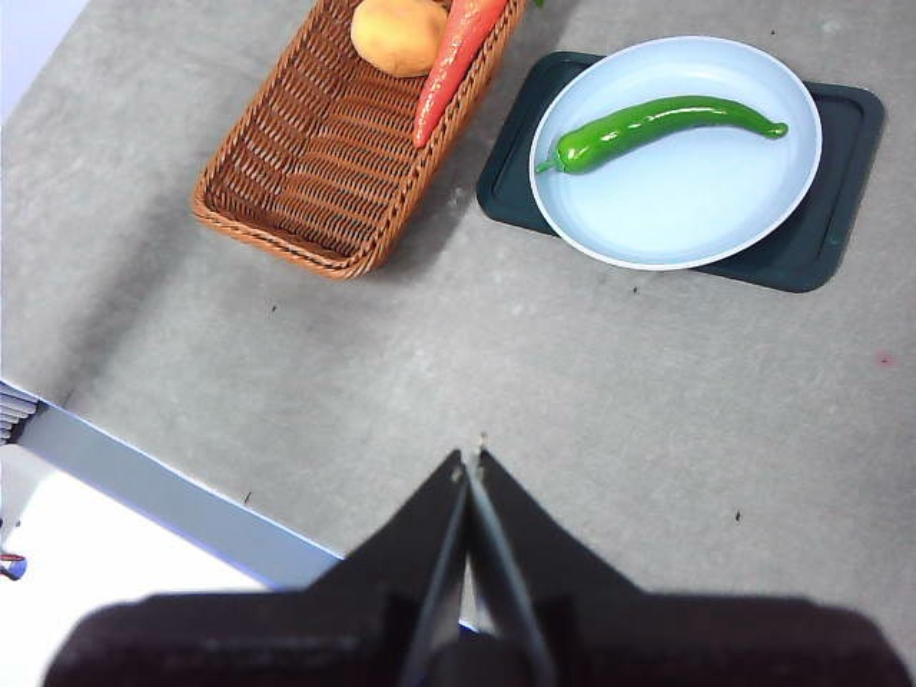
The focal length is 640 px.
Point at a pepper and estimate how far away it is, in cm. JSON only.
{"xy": [661, 125], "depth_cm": 47.7}
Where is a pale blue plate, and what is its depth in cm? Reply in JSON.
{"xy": [673, 215], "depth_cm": 46.9}
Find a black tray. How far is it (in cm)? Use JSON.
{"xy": [843, 172], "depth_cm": 44.7}
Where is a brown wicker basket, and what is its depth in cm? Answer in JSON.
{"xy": [309, 172], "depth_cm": 57.9}
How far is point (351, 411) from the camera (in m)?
0.50
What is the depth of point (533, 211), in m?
0.51
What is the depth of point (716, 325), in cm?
43.9
